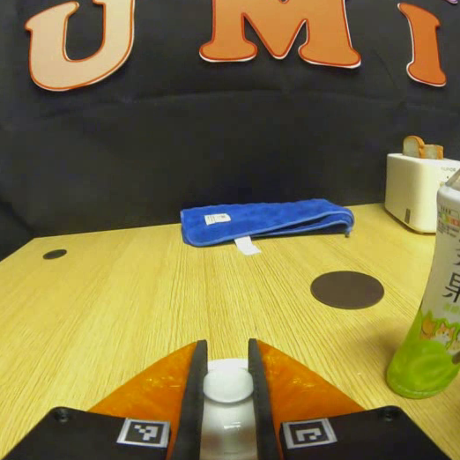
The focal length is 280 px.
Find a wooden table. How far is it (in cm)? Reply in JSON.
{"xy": [83, 311], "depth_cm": 32.3}
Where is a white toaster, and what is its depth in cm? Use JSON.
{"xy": [418, 188], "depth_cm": 45.5}
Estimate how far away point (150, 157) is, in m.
0.578
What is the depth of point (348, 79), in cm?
51.8
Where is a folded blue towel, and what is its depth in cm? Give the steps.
Position in the image: (268, 220)
Opposite edges: (182, 232), (353, 222)
Apparent size = √((353 - 182)² + (232 - 222)²) = 171 px
Real size ≈ 34.2 cm
Depth = focal length × real size / apparent size = 280 × 34.2 / 171 = 56.0 cm
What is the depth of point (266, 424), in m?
0.072
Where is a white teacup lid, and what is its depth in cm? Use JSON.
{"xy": [228, 412], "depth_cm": 9.1}
